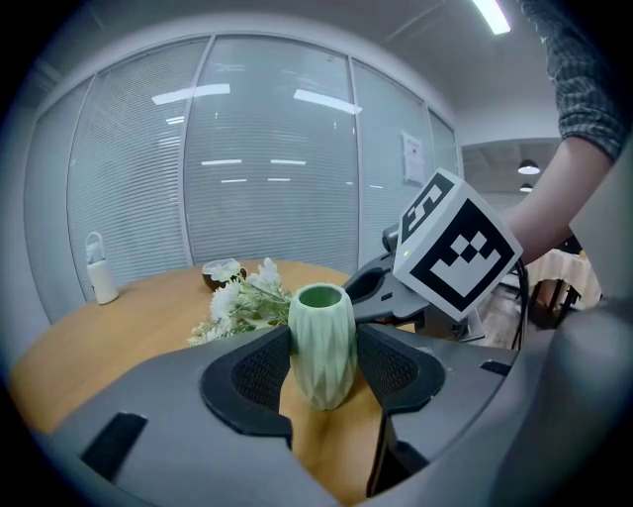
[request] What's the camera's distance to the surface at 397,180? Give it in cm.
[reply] Looking through the camera, the surface at 397,180 is about 113.2 cm away.
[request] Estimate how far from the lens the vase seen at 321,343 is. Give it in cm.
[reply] The vase seen at 321,343 is at a depth of 8.0 cm.
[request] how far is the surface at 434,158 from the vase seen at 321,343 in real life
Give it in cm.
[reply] The vector from the vase seen at 321,343 to the surface at 434,158 has a length of 212.9 cm.
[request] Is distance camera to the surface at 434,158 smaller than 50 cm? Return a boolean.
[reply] False
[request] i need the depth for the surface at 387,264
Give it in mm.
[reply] The distance between the lens and the surface at 387,264 is 156 mm.
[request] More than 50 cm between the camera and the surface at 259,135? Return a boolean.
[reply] True
